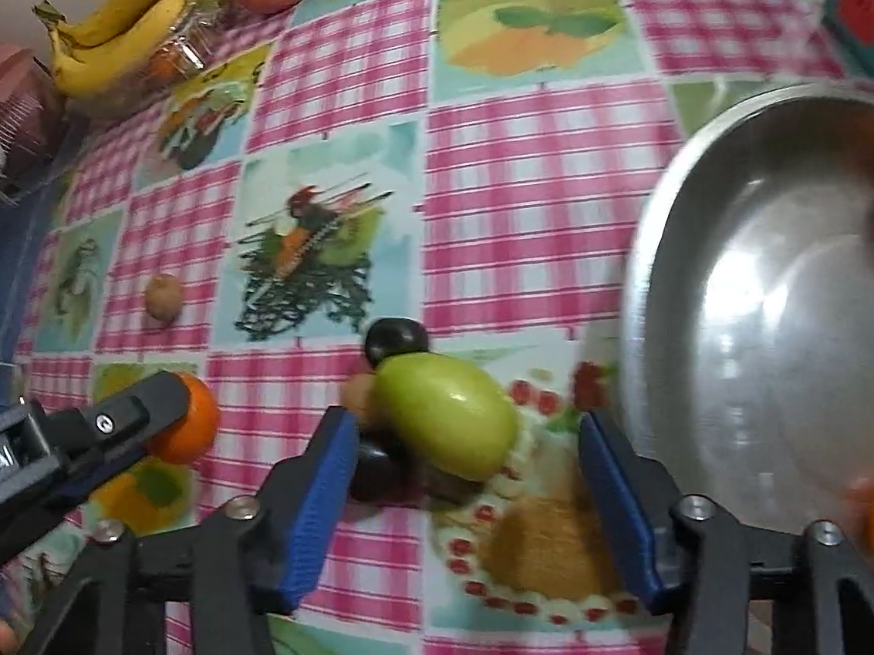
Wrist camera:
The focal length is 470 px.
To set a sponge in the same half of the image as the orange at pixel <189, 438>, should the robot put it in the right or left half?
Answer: Left.
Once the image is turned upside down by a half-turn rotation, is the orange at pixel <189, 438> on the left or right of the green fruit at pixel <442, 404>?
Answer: Right.
